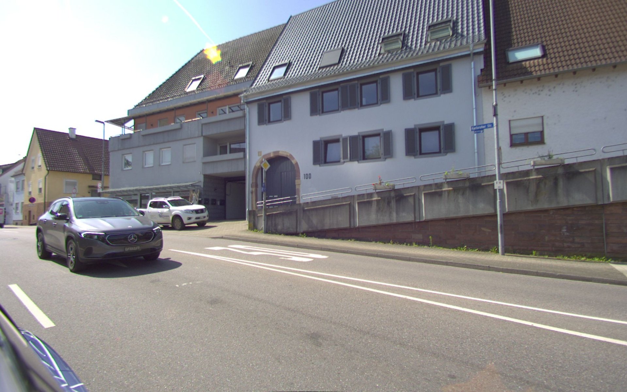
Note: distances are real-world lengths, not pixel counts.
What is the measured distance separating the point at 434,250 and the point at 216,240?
8.64m

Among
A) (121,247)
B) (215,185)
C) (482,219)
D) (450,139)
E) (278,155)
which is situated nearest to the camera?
(121,247)

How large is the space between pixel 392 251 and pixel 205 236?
863 centimetres

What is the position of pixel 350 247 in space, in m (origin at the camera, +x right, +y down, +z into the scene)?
(1.48, 1.78, 11.41)

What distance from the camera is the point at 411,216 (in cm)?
1167

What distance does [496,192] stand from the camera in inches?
407

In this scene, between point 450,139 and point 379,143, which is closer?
point 450,139

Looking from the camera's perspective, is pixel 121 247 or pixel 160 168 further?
pixel 160 168

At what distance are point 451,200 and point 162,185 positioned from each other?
20.4 metres

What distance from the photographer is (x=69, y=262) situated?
23.6ft

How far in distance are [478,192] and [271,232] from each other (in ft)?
27.7

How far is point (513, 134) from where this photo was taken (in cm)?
1402

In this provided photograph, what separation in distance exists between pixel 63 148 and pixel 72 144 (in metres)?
1.10

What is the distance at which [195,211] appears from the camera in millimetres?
18112

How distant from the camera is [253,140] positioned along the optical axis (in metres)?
20.4

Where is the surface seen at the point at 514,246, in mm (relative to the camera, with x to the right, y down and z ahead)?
(6445, 1565, 10207)

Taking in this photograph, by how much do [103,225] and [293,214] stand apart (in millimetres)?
7861

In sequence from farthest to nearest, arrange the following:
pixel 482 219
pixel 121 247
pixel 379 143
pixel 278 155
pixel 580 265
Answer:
1. pixel 278 155
2. pixel 379 143
3. pixel 482 219
4. pixel 580 265
5. pixel 121 247

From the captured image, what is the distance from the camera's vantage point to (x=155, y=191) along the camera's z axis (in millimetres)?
24122

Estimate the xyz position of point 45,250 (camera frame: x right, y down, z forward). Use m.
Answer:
(-6.39, 1.31, 7.92)

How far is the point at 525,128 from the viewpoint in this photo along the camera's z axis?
13.9m

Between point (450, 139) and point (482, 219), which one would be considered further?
point (450, 139)

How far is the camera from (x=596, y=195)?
9.15m
